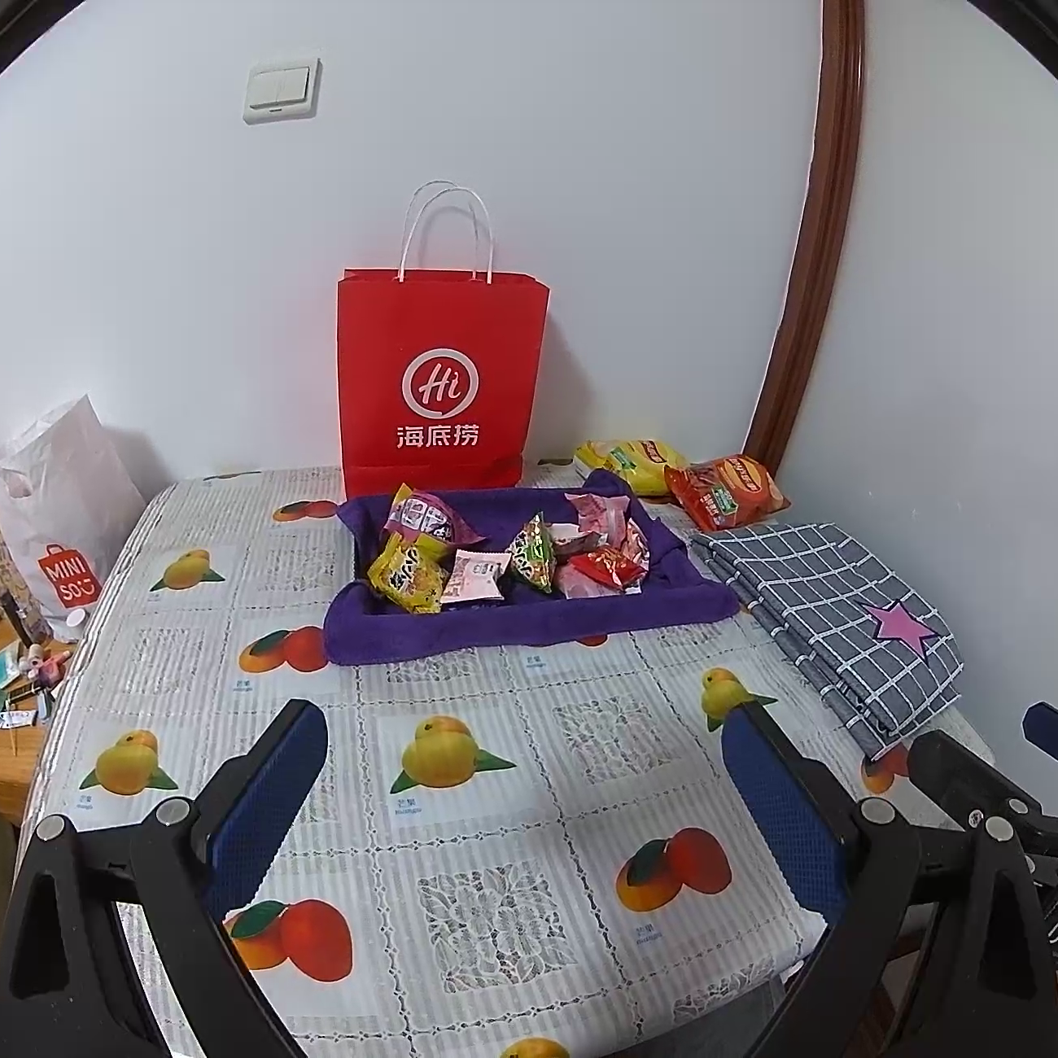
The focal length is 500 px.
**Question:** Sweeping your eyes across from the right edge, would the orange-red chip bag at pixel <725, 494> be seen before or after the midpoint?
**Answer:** Before

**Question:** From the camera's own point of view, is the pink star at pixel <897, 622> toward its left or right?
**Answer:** Right

